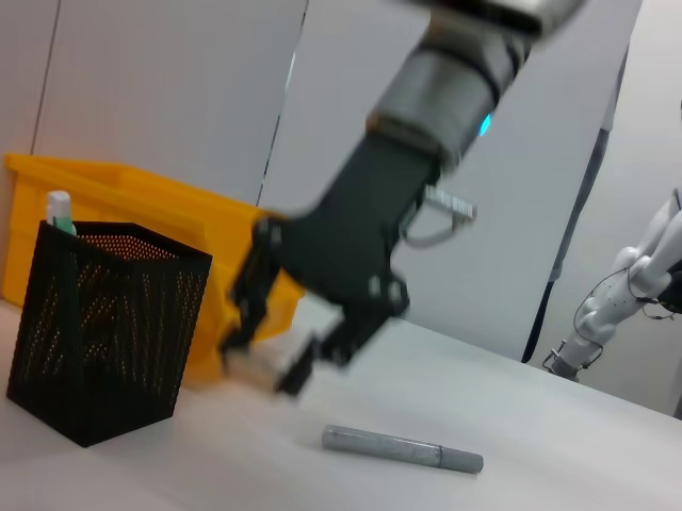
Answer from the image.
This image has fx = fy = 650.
What would a ruler say the holder is, lengthwise?
roughly 14.3 cm

If I'm looking through this camera, how far away is the holder?
roughly 34.9 cm

